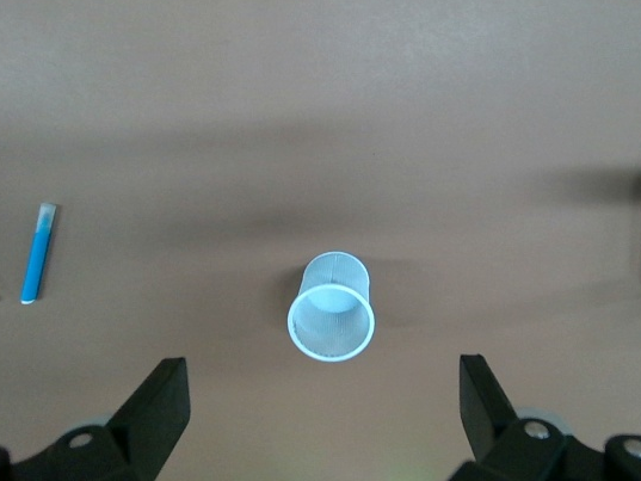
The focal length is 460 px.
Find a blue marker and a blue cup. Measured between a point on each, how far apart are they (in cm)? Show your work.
Blue marker: pixel (38, 253), depth ≈ 54.5 cm
Blue cup: pixel (330, 322), depth ≈ 54.9 cm
Offset in the image plane ≈ 35.7 cm
Depth offset = 54.9 - 54.5 = 0.4 cm
Straight-line distance = sqrt(offset in the image plane^2 + depth offset^2) = sqrt(35.7^2 + 0.4^2) = 35.7 cm
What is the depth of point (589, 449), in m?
0.106
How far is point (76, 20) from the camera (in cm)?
49.0
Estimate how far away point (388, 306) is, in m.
0.577
